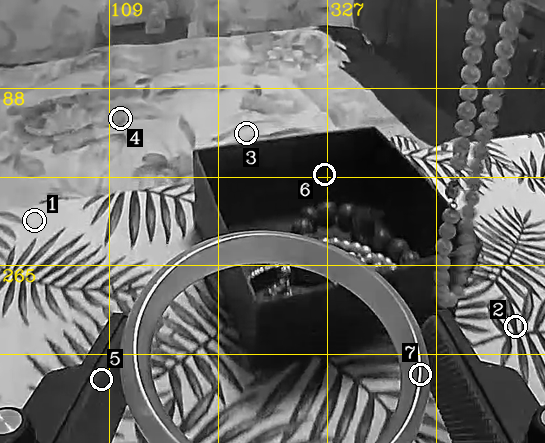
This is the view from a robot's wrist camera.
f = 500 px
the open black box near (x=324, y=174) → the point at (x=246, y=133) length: 70 centimetres
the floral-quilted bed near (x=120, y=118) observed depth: 105 centimetres
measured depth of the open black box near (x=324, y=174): 34 centimetres
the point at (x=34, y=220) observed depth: 33 centimetres
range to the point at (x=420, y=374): 11 centimetres
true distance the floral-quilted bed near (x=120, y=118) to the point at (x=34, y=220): 77 centimetres
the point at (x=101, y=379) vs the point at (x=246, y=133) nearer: The point at (x=101, y=379)
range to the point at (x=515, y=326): 28 centimetres
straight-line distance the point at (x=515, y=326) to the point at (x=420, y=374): 20 centimetres
